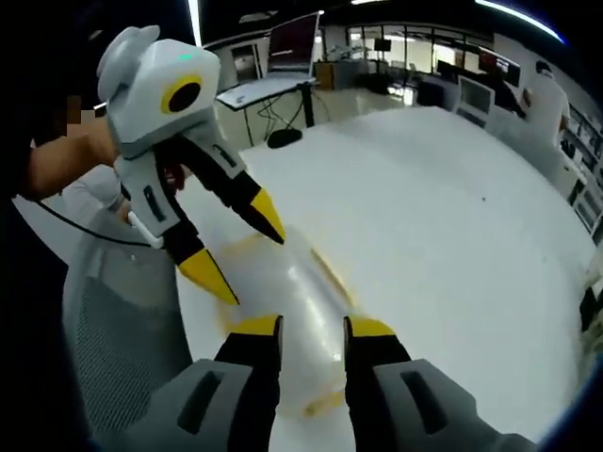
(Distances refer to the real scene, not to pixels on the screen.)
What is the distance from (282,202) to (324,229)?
9.8 cm

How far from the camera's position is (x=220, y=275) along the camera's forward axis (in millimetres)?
121

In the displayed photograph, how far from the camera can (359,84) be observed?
3.819 meters

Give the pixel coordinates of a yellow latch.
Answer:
(332,276)

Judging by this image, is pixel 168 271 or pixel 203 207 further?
pixel 203 207

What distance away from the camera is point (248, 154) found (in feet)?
1.616

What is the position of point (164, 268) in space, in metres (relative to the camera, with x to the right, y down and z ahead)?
(-0.254, 0.070, 0.276)

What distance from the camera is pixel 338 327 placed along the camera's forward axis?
20.4 centimetres

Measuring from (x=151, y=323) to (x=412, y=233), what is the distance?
0.427 m

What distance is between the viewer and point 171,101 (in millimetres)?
72

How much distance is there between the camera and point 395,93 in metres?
3.431

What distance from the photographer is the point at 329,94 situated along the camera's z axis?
3522mm

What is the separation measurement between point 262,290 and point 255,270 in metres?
0.032

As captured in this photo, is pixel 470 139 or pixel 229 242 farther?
pixel 470 139

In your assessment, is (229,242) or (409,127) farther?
(409,127)

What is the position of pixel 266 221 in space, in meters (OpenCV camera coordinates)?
(-0.035, -0.006, 0.157)

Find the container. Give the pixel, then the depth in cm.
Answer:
[301, 291], 23.8 cm

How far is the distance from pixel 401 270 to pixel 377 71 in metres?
5.216

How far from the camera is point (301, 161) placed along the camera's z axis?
0.428 meters
